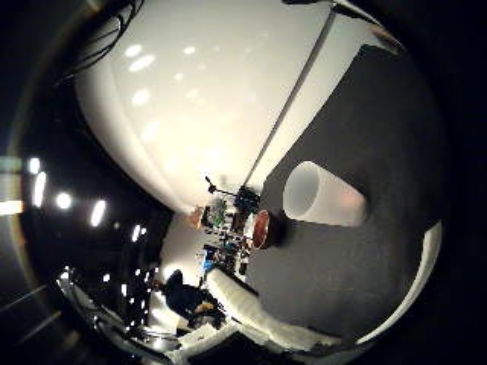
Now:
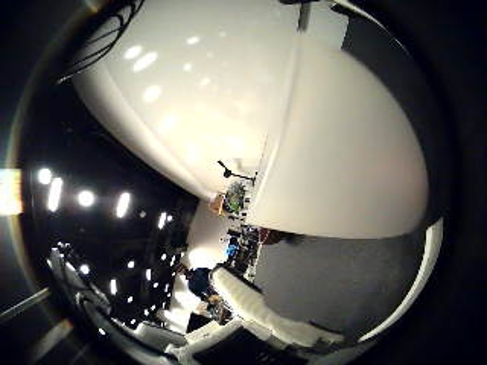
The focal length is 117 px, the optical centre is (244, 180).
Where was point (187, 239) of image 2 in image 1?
[161, 254]
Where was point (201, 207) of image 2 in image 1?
[176, 221]
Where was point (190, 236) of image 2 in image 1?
[164, 251]
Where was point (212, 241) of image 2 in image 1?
[187, 256]
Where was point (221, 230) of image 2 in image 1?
[197, 245]
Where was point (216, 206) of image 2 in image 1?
[195, 219]
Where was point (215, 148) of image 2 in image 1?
[203, 164]
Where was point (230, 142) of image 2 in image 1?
[219, 160]
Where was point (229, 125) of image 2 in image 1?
[221, 146]
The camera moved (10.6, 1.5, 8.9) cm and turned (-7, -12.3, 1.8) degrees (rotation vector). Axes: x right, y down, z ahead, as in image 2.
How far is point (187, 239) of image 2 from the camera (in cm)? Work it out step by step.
Match in image 1: (161, 254)
Lens distortion: too large to triangulate
Depth by eye ~ 552.2 cm
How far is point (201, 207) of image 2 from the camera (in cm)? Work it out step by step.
Match in image 1: (176, 221)
Lens distortion: too large to triangulate
Depth by eye ~ 618.4 cm
